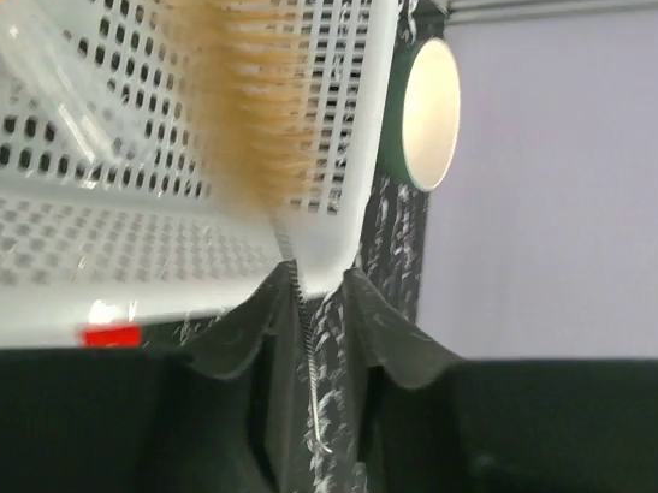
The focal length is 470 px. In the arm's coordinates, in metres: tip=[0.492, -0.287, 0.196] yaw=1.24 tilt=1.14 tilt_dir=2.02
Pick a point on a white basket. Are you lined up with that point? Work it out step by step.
White basket: pixel (55, 248)
Where the gripper would land, going straight down: (80, 222)
Offset right in the picture ≈ -0.025 m
Offset up in the picture ≈ -0.004 m
Picture right, in the arm's axes = (cos(yaw), sin(yaw)) = (cos(1.24), sin(1.24)) = (0.325, 0.946)
Picture up, in the arm's axes = (-sin(yaw), cos(yaw)) = (-0.946, 0.325)
Move = offset right × picture right + offset up × picture up = -0.025 × (0.325, 0.946) + (-0.004) × (-0.946, 0.325) = (-0.004, -0.025) m
Goal = tip + move = (0.492, -0.287) + (-0.004, -0.025) = (0.488, -0.312) m
Distance to move = √((-0.004)² + (-0.025)²) = 0.025 m
Lined up (within 0.02 m)? 0.025 ≥ 0.02, so no
